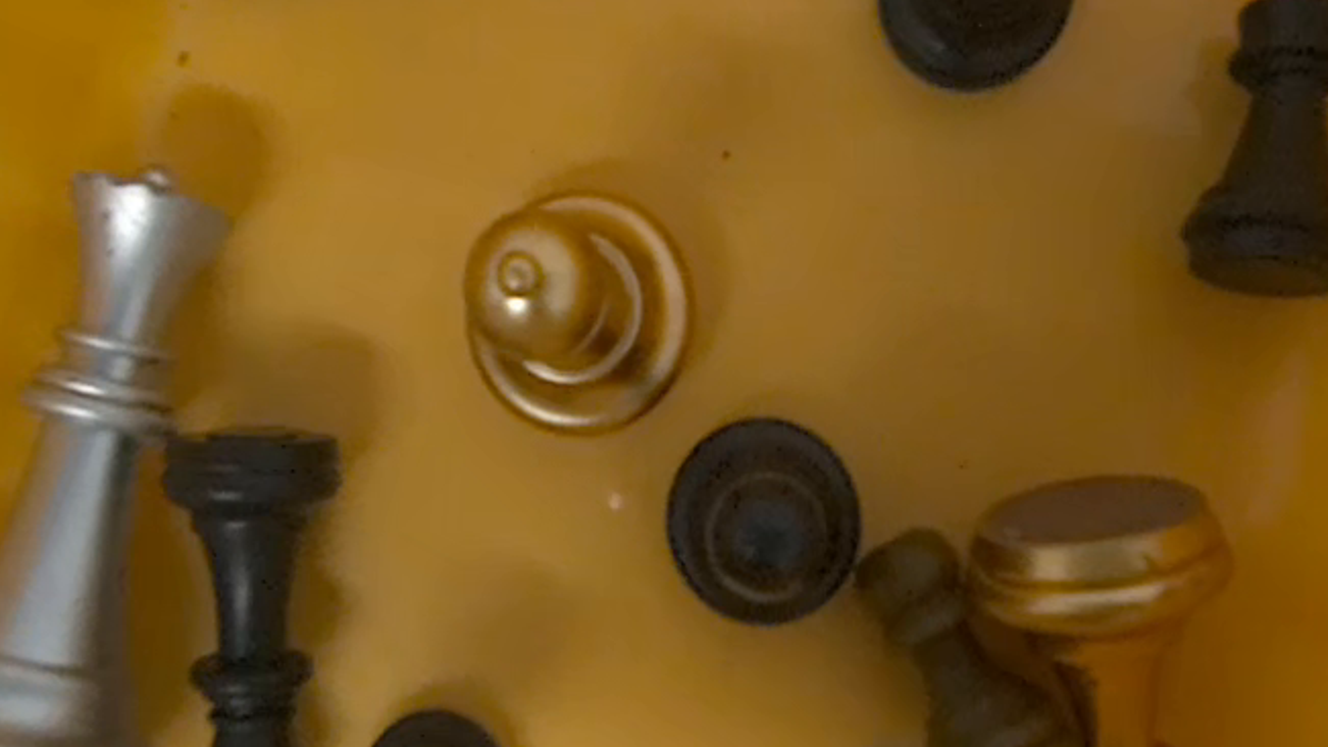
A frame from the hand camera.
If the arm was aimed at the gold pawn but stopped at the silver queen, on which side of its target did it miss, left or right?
left
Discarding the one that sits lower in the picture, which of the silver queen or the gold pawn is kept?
the gold pawn
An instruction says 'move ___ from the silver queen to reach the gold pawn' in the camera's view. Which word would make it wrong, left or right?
left
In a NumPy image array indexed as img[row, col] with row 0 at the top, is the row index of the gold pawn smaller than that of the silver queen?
yes
